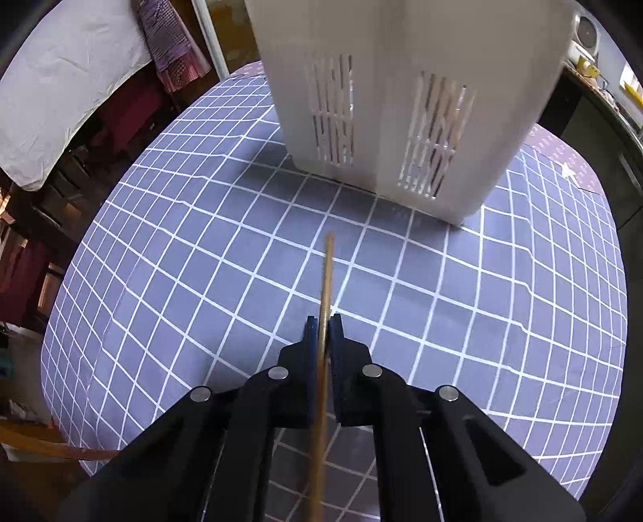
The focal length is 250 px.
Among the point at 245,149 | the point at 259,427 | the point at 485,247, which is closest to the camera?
the point at 259,427

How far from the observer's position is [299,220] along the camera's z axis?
0.15 meters

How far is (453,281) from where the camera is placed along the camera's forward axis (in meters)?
0.13

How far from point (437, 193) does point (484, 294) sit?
0.07 metres

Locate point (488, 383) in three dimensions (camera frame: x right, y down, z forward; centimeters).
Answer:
(9.4, 6.6, 10.2)

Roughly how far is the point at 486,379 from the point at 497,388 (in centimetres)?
1.1

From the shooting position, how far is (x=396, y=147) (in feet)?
0.37

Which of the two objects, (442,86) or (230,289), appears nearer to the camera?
(442,86)

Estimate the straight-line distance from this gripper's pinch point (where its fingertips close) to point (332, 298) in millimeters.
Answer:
20

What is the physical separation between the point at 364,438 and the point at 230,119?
28.9 cm

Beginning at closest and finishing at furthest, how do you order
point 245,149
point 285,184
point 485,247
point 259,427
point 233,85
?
point 259,427, point 485,247, point 285,184, point 245,149, point 233,85

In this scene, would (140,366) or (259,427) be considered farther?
(140,366)

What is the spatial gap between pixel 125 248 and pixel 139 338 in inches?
3.26

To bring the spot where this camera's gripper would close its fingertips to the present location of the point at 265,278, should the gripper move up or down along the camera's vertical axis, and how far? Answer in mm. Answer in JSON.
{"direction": "up", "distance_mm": 29}

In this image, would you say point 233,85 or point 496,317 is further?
point 233,85

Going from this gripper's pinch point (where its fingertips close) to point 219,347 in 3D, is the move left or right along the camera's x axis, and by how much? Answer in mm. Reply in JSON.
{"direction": "left", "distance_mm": 57}

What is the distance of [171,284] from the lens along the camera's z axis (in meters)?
0.14

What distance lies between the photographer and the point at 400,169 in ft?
0.41

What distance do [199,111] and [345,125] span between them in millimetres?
235

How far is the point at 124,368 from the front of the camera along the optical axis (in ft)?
0.41

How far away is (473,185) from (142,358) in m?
0.23

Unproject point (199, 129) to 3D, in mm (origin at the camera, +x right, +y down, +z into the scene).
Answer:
(-130, -147, 216)

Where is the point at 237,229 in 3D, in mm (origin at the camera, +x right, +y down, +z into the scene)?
(-54, -23, 156)

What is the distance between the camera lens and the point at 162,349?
0.418 ft

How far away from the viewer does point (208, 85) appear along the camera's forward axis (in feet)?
2.87

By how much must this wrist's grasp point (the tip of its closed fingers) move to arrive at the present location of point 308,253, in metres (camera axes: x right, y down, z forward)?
(-0.008, -0.043, 0.014)

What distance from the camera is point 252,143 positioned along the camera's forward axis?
190mm
